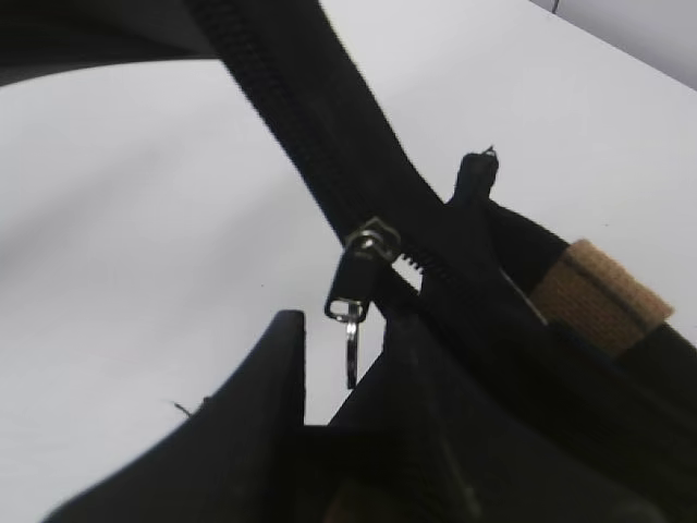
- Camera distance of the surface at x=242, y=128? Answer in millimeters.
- 387 millimeters, roughly.
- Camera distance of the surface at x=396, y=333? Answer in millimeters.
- 104 millimeters, roughly.
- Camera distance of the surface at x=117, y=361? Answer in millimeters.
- 314 millimeters, roughly.
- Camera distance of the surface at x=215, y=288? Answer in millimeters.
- 330 millimeters, roughly.
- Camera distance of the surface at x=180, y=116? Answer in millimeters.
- 397 millimeters, roughly.
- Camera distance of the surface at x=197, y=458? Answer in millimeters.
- 67 millimeters, roughly.
